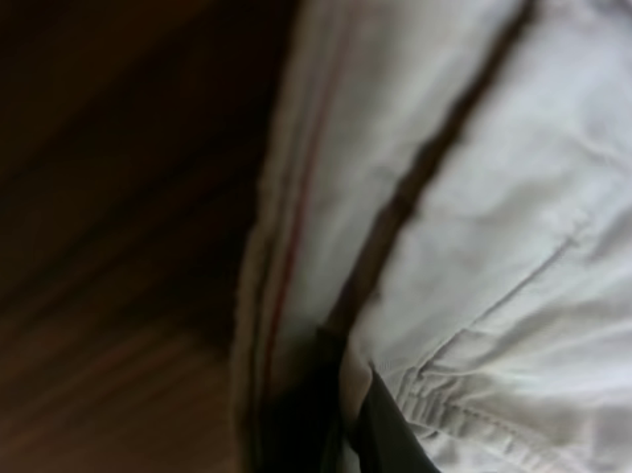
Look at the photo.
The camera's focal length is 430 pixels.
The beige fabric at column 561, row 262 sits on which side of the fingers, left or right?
From what I can see, right.
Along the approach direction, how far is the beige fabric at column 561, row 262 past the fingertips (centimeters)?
Approx. 2.6 centimeters.
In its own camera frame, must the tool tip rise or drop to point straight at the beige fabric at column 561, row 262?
Up, as the camera sees it.
